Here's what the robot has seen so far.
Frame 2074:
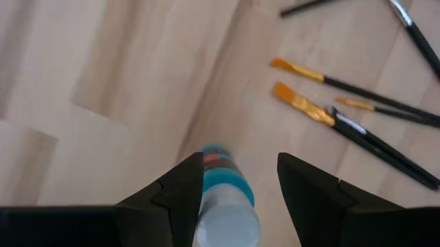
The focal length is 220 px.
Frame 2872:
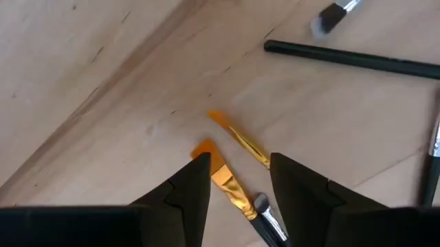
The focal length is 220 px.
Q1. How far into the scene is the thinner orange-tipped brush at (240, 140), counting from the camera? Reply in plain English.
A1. I'd estimate 11.5cm.

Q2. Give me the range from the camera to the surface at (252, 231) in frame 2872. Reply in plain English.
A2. It's roughly 14.7cm from the lens.

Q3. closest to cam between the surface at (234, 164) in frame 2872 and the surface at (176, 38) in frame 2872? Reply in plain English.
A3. The surface at (176, 38) in frame 2872 is in front.

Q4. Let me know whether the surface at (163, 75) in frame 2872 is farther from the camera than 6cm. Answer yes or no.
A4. yes

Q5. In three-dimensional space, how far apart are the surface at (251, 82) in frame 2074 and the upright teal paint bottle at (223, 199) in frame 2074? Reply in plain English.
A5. Best guess: 11.6cm.

